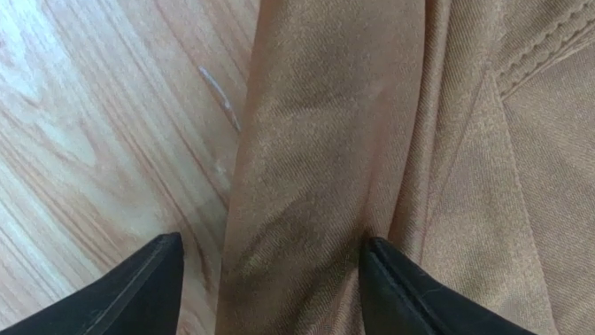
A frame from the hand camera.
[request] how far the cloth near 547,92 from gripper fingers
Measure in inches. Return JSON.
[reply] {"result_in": 3.6}
